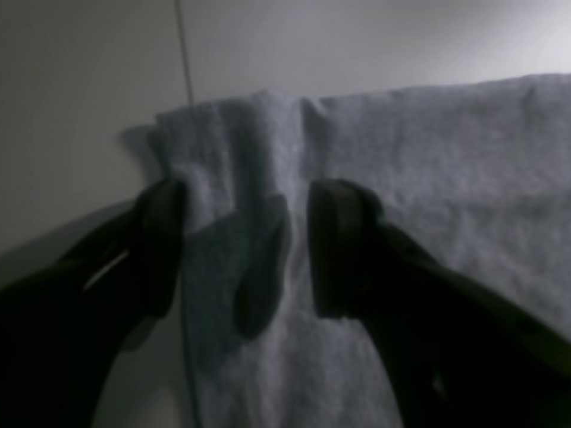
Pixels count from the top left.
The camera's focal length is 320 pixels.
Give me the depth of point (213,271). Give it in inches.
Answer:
about 4.3 inches
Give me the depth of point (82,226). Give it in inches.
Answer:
about 4.1 inches
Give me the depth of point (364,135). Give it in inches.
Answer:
about 5.3 inches
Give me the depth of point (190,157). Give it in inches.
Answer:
about 4.4 inches
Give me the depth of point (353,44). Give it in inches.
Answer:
about 5.3 inches
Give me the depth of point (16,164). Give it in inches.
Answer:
about 3.9 inches
